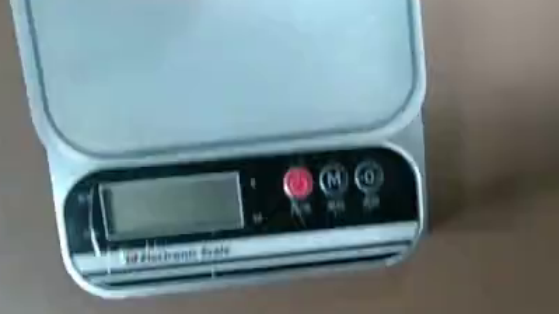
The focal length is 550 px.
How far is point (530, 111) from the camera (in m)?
0.249
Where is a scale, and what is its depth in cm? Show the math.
Location: (230, 49)
Opposite edges: (27, 92), (425, 58)
Apparent size = sqrt((425 - 27)**2 + (92 - 58)**2) = 399 px
Real size ~ 14.4 cm
Distance = focal length * real size / apparent size = 550 * 14.4 / 399 = 19.8 cm
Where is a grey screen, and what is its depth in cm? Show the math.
Location: (174, 205)
Opposite edges: (104, 212), (241, 199)
Apparent size = sqrt((241 - 104)**2 + (212 - 199)**2) = 138 px
Real size ~ 5.4 cm
Distance = focal length * real size / apparent size = 550 * 5.4 / 138 = 21.5 cm
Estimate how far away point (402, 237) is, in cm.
22.9
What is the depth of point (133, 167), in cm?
21.3
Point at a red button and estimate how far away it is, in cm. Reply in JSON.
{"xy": [297, 182], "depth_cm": 22.1}
